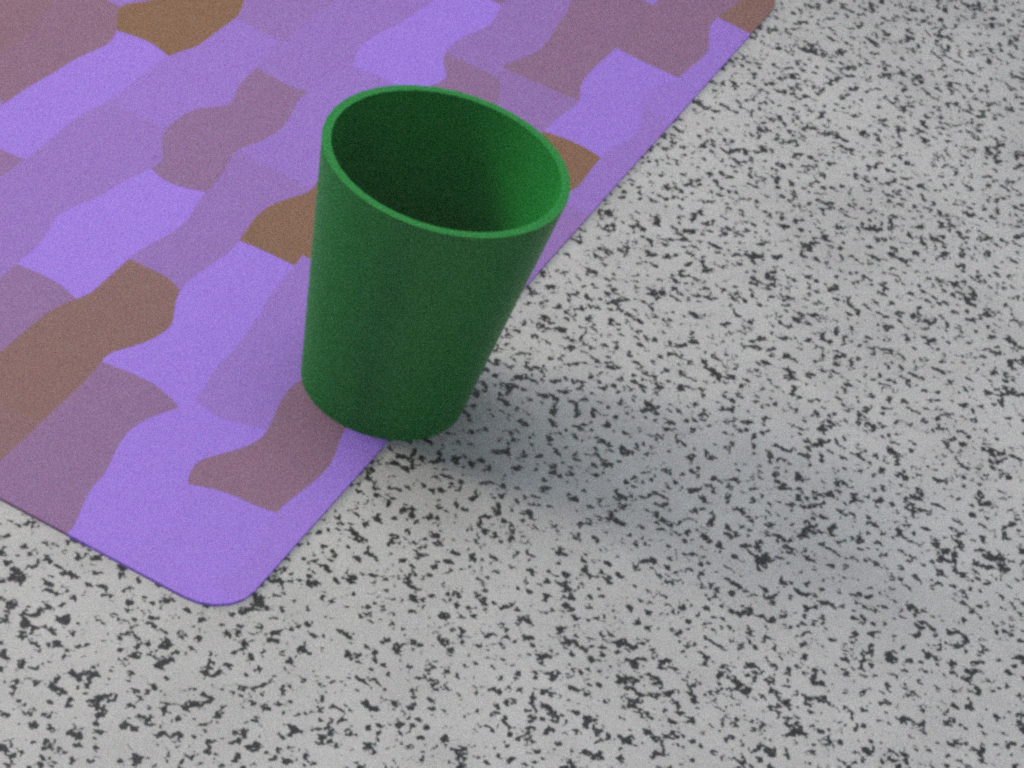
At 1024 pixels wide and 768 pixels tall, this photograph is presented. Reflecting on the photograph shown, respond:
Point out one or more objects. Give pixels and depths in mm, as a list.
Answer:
- cup [407, 277]: 825 mm

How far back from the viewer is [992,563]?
35.83 inches

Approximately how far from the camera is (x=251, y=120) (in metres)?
1.002

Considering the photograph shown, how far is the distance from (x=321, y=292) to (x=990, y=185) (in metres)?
0.364

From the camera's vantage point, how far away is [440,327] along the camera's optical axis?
0.841 metres

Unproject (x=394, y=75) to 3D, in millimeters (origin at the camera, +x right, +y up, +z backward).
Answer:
(-47, 123, -1051)

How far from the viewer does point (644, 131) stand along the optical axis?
3.495 feet

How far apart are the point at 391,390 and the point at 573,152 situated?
0.212 meters

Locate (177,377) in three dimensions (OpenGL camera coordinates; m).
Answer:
(-0.111, 0.002, -0.877)

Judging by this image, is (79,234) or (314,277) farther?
(79,234)

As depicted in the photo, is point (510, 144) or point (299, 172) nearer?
point (510, 144)

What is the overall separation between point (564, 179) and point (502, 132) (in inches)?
1.39

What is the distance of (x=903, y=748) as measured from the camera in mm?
828

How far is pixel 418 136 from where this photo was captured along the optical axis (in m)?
0.878

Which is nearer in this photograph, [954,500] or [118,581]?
[118,581]

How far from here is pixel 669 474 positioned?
90.4 centimetres

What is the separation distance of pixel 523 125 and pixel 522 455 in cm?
11.2

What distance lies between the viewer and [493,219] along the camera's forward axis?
0.885m
